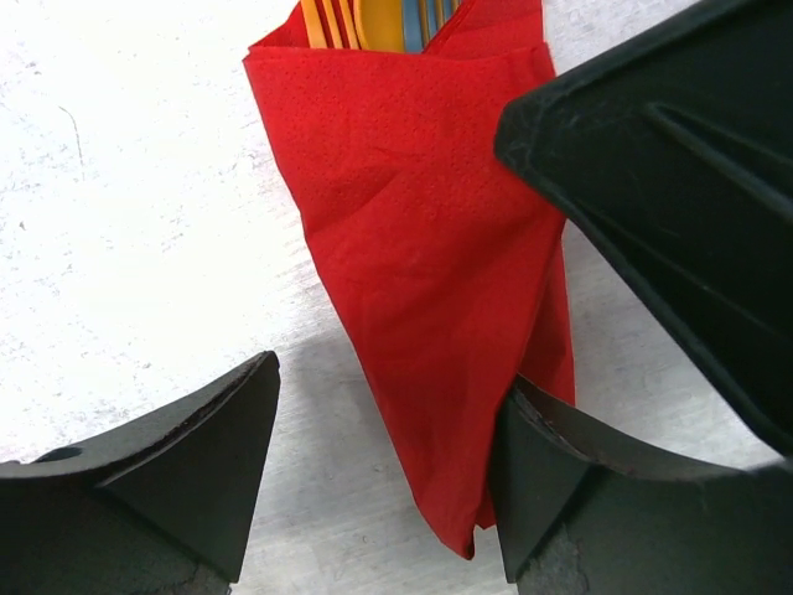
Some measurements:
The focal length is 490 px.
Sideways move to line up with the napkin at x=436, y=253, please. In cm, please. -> right by 1.6
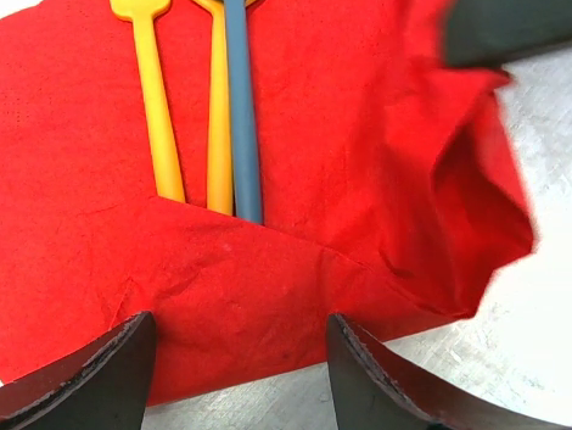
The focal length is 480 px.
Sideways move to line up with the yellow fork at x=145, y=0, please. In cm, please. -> left by 3.8
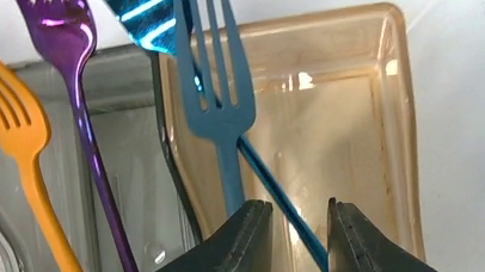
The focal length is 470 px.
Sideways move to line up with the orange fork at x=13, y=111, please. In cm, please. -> left by 10.4
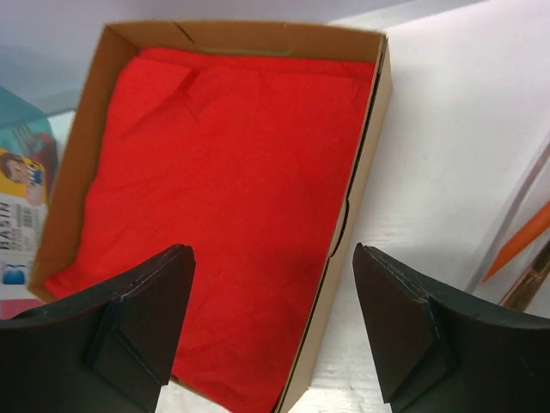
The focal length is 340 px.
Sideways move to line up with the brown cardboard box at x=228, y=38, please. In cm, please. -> left by 2.8
